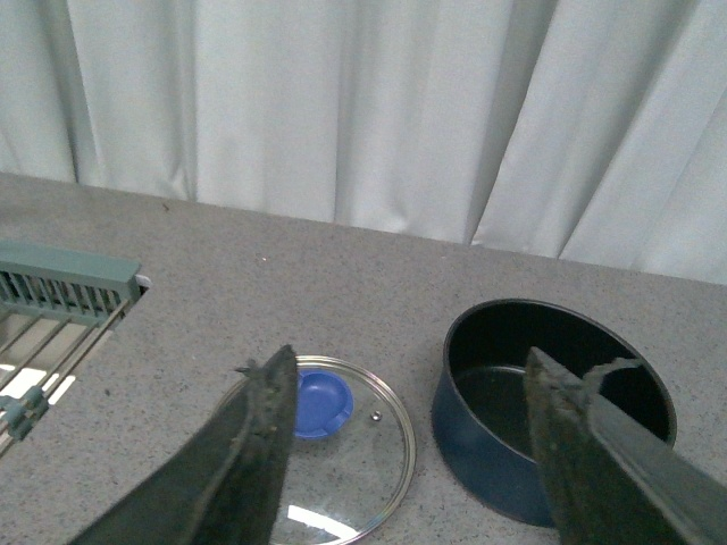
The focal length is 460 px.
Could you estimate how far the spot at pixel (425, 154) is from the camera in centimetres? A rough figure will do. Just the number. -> 56
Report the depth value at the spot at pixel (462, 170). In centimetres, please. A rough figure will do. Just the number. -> 57
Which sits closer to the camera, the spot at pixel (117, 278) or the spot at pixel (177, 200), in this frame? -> spot at pixel (117, 278)
